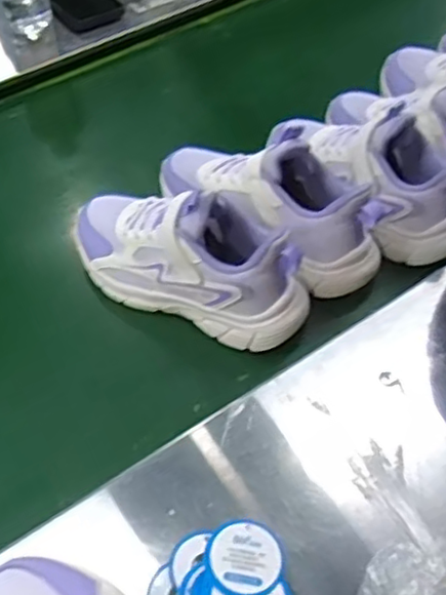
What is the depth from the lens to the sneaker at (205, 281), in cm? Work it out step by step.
Edge pixels: (76, 214), (309, 306)
True size across the view ≈ 22.5 cm
Apparent size = √((309 - 76)² + (306 - 214)²) = 251 px
Focal length ≈ 670 px
Distance from the camera = focal length · true size / apparent size = 670 · 22.5 / 251 = 60.1 cm
